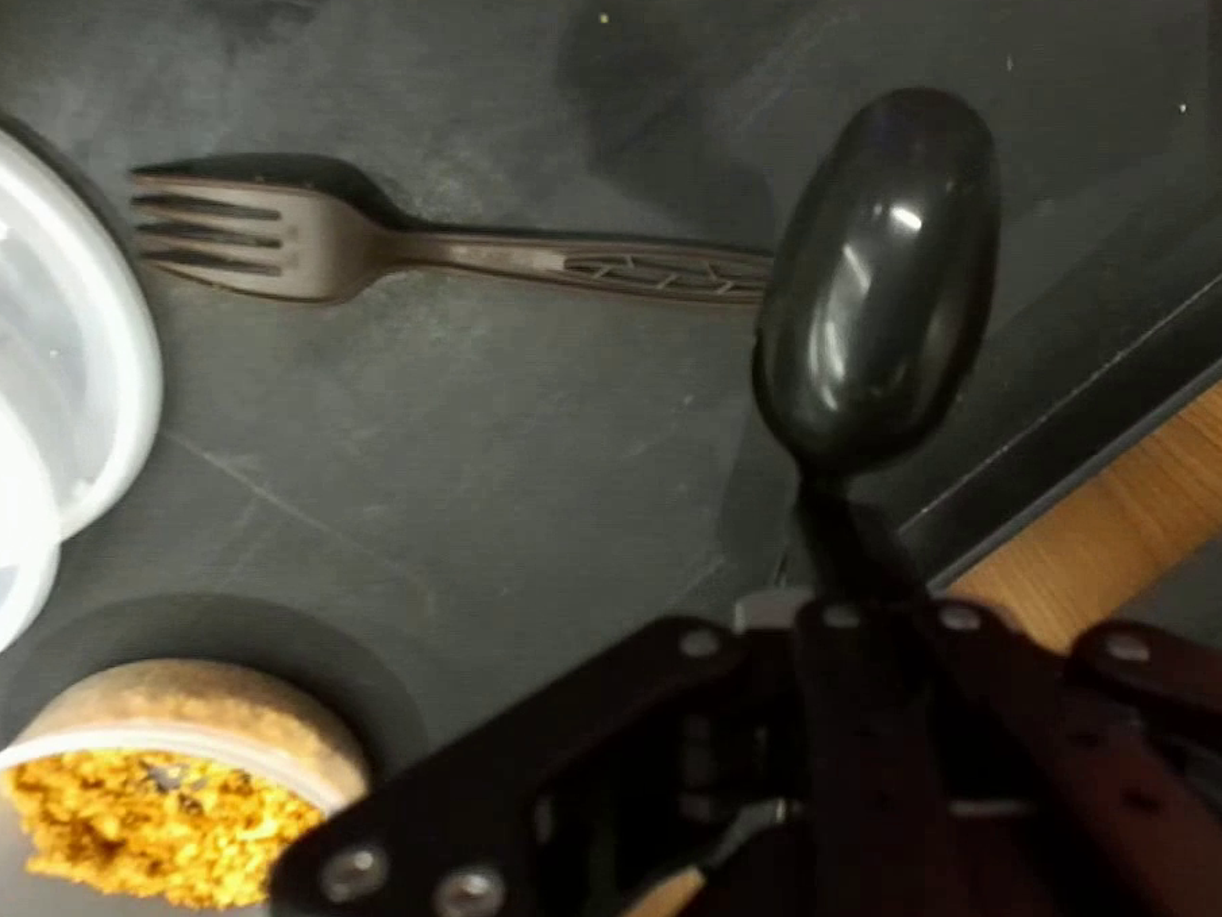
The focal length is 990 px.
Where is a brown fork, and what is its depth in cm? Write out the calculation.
Position in the image: (272, 241)
Edges: (147, 223), (722, 305)
Size in pixels = sqrt((722 - 147)^2 + (305 - 223)^2) = 581 px
Physical size: about 13.0 cm
Depth = focal length * physical size / size in pixels = 990 * 13.0 / 581 = 22.2 cm
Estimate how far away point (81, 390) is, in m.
0.229
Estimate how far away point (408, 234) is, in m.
0.220
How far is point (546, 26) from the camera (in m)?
0.205
